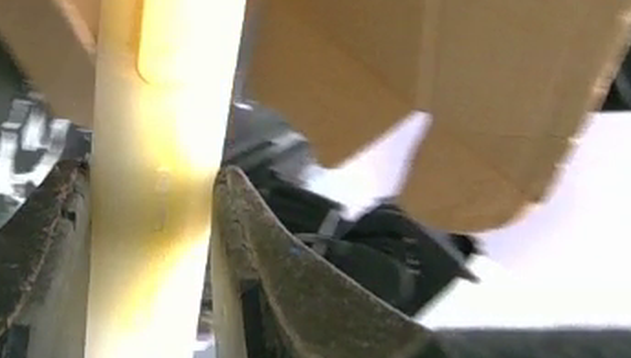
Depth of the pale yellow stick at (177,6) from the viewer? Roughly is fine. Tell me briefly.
About 5 inches from the camera.

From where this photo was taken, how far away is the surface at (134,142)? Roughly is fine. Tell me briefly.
Approximately 5 inches.

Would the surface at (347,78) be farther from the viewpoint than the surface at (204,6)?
Yes.

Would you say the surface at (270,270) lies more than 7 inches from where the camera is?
No.

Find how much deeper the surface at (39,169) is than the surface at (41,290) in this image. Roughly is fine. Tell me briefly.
Estimated 9 inches.

